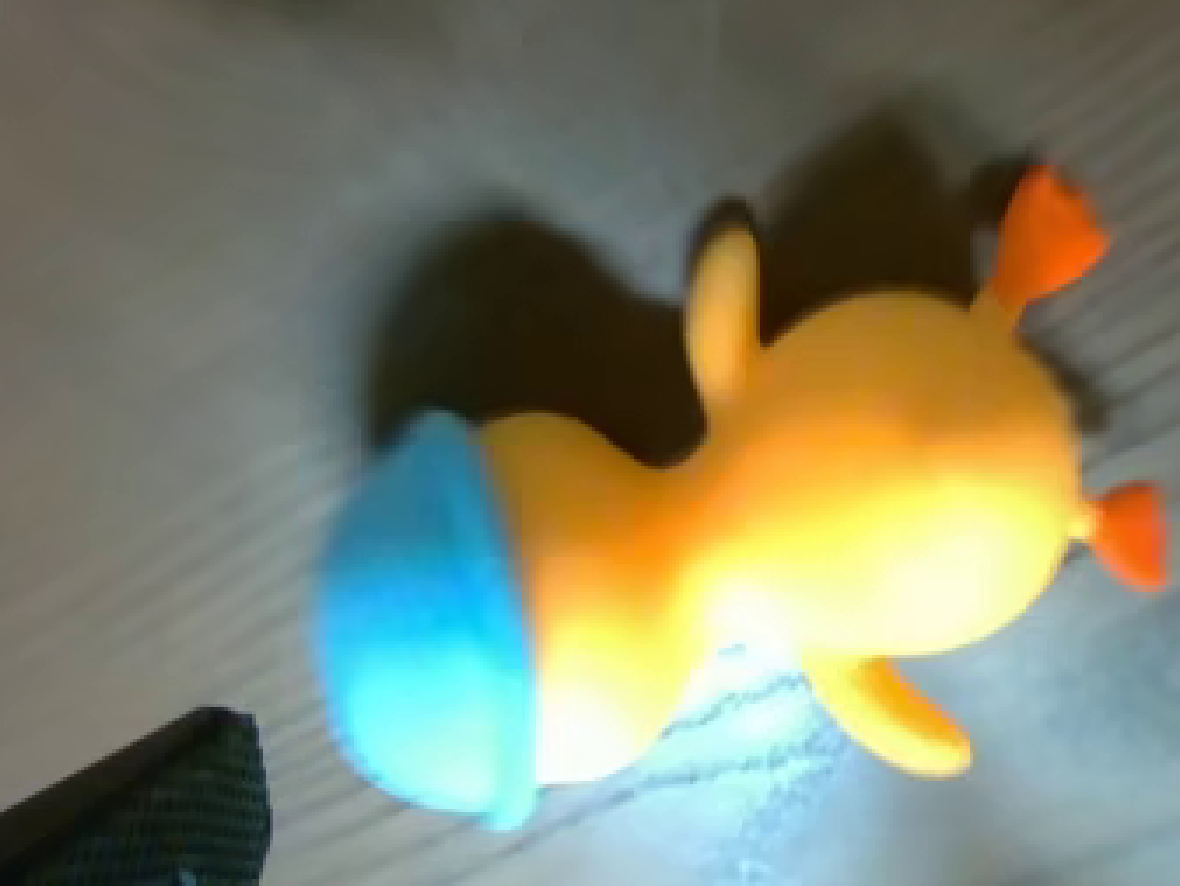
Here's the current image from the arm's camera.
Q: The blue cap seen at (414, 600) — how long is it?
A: 47 millimeters
